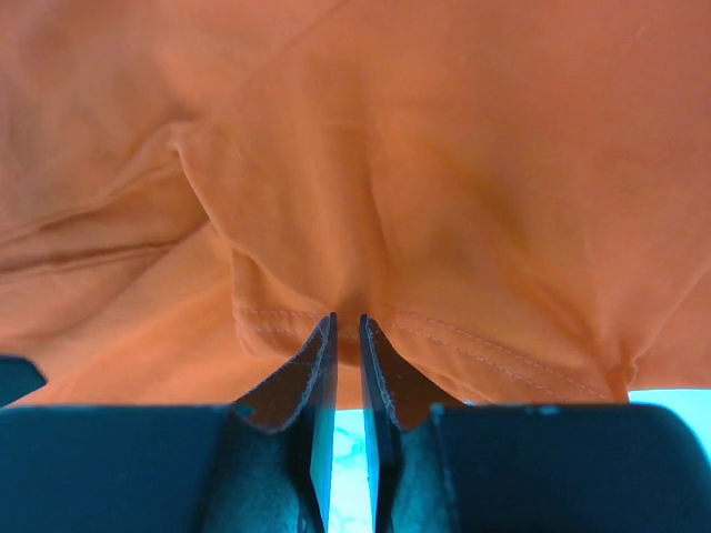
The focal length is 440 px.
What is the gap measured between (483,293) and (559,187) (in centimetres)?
4.0

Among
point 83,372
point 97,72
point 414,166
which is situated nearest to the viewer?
point 414,166

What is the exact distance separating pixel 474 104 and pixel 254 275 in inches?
3.57

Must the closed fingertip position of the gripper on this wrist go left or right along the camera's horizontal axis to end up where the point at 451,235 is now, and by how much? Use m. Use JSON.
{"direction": "right", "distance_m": 0.034}

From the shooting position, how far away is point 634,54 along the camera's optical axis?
109 mm

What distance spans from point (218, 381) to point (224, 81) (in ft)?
0.433

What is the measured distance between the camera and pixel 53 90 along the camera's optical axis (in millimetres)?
180

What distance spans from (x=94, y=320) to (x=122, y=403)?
5.5 cm

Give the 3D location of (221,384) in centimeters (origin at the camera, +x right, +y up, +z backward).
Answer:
(-6.2, -5.5, -20.3)

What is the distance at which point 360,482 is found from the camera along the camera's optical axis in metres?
0.206

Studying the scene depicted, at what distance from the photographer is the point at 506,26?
114 millimetres

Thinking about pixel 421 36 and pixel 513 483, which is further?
pixel 421 36

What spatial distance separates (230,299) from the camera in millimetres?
182

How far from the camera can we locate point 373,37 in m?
0.124

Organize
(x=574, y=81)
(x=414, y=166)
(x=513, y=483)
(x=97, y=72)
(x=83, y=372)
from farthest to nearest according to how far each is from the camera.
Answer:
(x=83, y=372)
(x=97, y=72)
(x=414, y=166)
(x=574, y=81)
(x=513, y=483)

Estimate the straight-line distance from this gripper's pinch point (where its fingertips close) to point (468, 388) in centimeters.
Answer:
4.7

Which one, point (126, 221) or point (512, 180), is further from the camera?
point (126, 221)

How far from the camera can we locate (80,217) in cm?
19.4

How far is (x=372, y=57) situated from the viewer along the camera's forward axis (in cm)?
12.7

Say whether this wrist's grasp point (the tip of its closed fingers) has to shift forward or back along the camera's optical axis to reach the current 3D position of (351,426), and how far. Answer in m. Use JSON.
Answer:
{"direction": "forward", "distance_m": 0.046}

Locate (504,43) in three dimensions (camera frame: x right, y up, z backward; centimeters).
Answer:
(4.1, 6.0, -11.6)

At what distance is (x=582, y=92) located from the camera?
11.5 cm

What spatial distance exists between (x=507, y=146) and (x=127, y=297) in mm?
160

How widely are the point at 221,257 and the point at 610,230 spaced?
0.435 ft

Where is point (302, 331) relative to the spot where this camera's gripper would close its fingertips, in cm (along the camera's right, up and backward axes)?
(-1.6, -0.2, -0.3)

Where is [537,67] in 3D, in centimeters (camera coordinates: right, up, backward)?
(4.9, 5.4, -11.6)

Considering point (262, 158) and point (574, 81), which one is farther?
point (262, 158)
